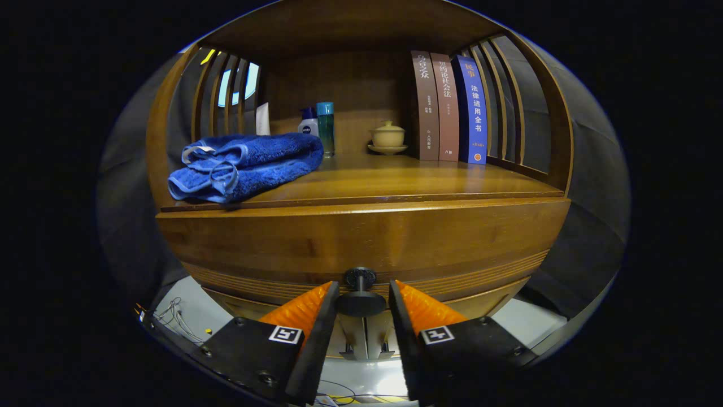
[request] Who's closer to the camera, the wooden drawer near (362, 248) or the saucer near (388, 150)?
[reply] The wooden drawer.
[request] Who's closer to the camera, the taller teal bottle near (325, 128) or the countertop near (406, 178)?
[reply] The countertop.
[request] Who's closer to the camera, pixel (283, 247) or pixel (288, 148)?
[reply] Pixel (283, 247).
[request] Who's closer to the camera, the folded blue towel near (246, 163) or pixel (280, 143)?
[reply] The folded blue towel near (246, 163).
